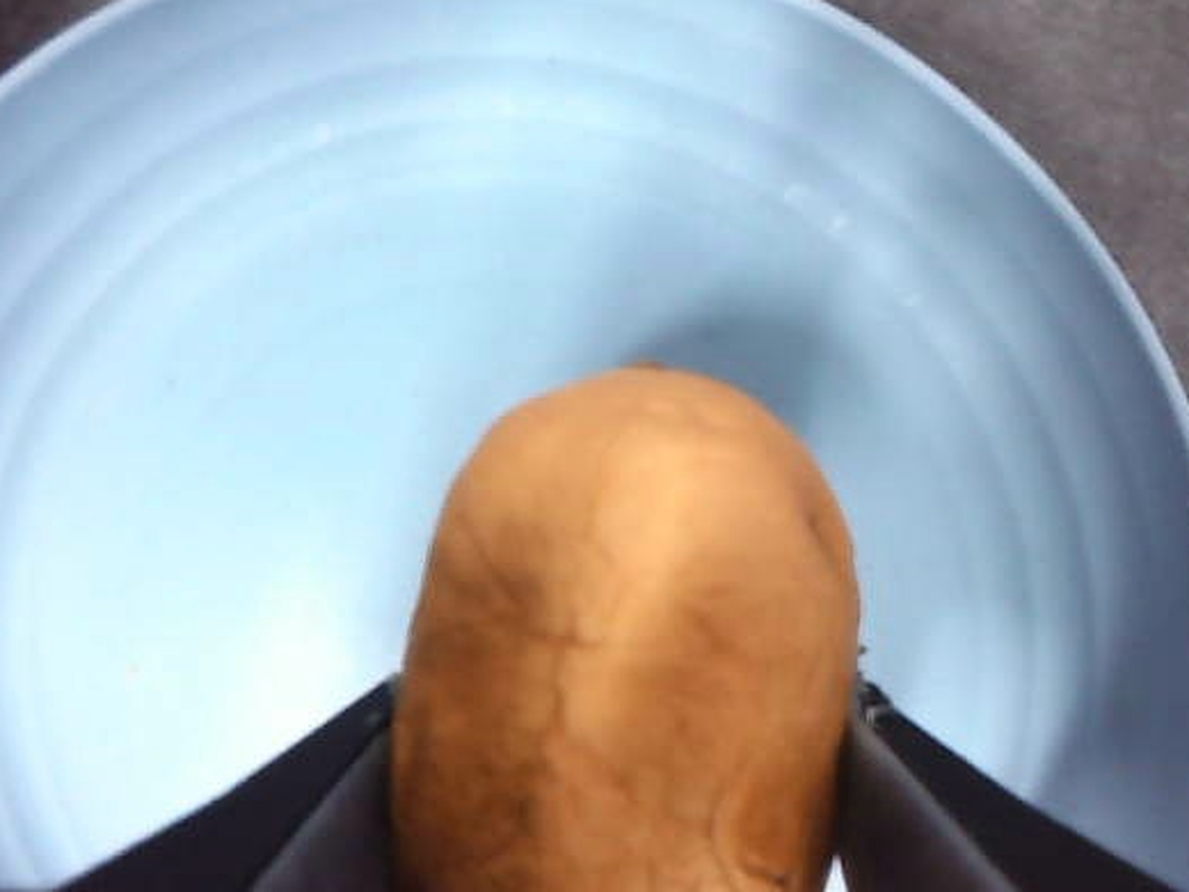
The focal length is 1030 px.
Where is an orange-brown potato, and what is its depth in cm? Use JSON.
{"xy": [629, 669], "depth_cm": 9.9}
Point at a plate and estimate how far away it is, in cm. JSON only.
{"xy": [218, 280], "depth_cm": 15.1}
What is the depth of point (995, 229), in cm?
13.5
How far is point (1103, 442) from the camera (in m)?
0.139
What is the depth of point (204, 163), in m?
0.145
